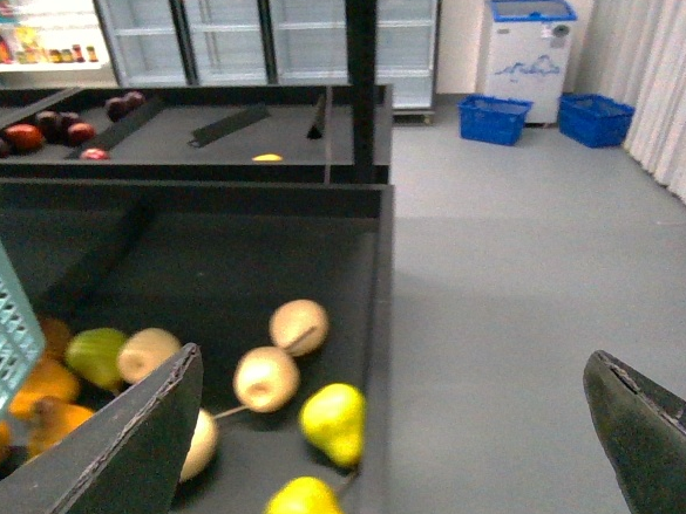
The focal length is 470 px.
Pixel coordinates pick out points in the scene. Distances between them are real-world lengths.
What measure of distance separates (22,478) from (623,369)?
100 millimetres

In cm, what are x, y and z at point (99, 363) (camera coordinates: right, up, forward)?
(-30.7, -13.5, 59.1)

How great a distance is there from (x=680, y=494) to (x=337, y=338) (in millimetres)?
632

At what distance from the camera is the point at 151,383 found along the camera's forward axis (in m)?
0.084

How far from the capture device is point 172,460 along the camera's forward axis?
8.6 centimetres

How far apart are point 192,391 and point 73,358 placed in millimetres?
588

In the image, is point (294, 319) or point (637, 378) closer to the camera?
point (637, 378)

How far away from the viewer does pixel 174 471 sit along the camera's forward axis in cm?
8.7

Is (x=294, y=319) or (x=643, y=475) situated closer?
(x=643, y=475)

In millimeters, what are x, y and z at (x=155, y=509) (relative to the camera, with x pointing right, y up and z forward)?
(-33, -44, 82)

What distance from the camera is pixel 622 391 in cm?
8.5

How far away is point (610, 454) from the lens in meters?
0.089

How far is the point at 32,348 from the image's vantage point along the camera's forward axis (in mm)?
470

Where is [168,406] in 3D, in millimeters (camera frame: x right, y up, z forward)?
(-31, -27, 83)

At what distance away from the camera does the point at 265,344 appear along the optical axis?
687mm

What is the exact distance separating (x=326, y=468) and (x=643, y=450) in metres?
0.489

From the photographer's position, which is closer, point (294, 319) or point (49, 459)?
point (49, 459)

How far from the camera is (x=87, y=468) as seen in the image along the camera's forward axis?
0.065 m

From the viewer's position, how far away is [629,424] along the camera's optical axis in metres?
0.083

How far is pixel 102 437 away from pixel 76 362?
60.5 cm
